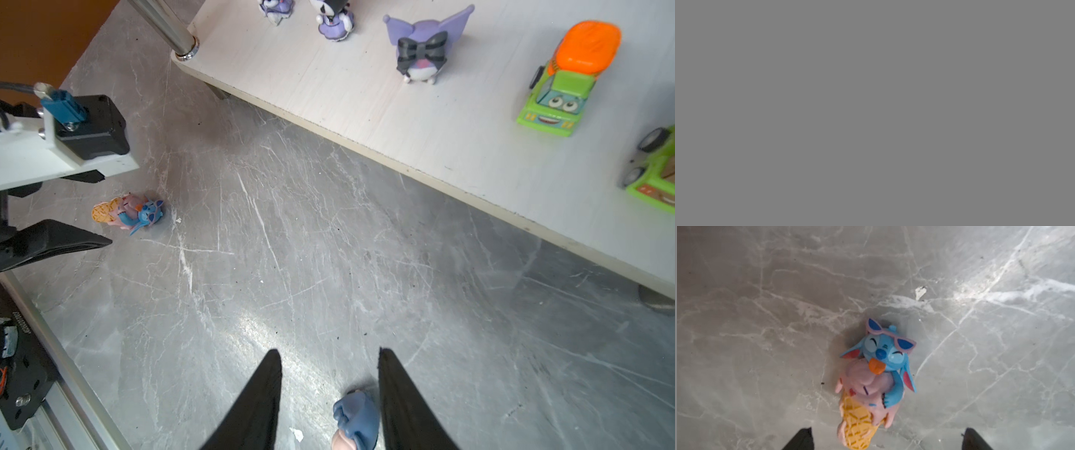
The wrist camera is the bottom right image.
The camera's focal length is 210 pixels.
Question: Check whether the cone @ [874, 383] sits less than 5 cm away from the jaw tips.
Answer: yes

